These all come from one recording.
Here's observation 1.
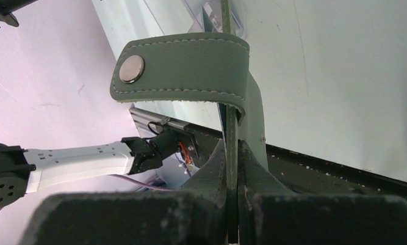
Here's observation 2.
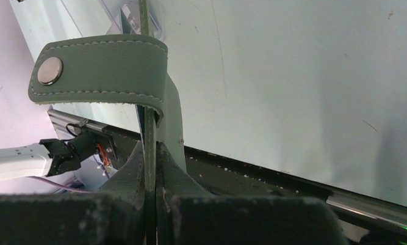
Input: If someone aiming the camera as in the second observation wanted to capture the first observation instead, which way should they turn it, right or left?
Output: left
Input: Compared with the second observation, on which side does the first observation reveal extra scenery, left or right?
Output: left
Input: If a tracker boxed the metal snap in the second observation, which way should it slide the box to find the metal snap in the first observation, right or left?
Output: right
